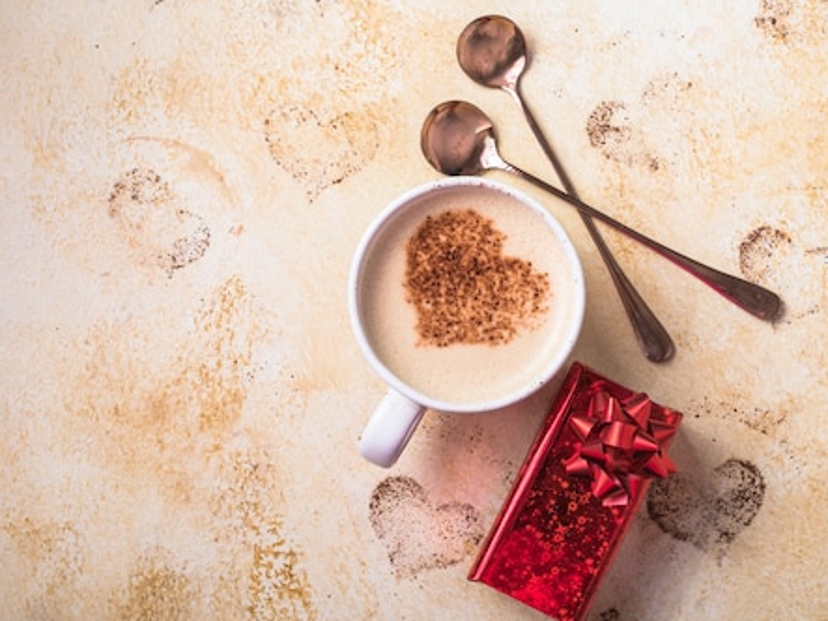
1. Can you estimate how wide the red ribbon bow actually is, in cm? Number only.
3.8
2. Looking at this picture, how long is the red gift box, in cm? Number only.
8.5
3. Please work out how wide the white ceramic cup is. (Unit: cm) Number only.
8.5
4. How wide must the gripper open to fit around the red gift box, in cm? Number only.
4.4
